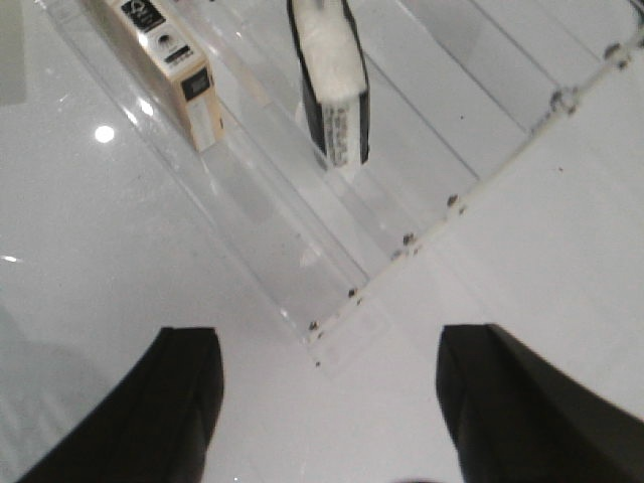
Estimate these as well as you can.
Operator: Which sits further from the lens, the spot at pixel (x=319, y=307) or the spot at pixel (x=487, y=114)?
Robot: The spot at pixel (x=487, y=114)
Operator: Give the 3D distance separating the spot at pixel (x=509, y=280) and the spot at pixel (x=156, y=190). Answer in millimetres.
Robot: 245 millimeters
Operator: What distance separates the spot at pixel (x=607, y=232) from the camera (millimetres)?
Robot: 352 millimeters
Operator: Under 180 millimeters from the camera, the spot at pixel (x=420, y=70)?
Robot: No
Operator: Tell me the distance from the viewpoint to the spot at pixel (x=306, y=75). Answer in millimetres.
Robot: 199 millimeters
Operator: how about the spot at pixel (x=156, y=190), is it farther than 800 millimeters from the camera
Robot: No
